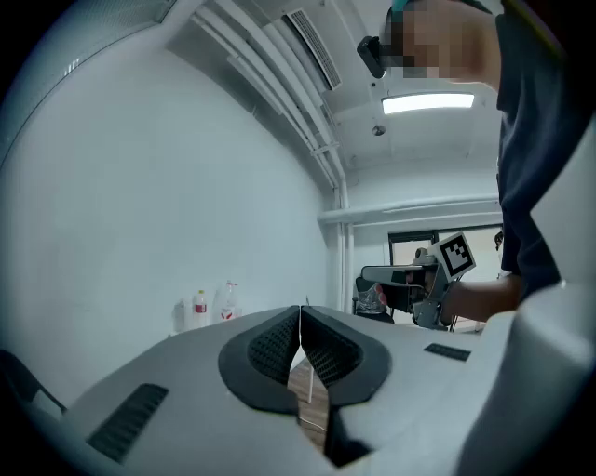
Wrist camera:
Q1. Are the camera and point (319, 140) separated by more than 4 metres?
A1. No.

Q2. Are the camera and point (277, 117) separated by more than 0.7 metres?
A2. Yes.

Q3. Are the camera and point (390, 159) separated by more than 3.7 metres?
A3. No.

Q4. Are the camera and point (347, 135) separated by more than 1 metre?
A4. Yes.

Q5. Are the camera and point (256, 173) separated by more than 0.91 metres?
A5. Yes.

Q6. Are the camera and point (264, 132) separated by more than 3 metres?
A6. No.

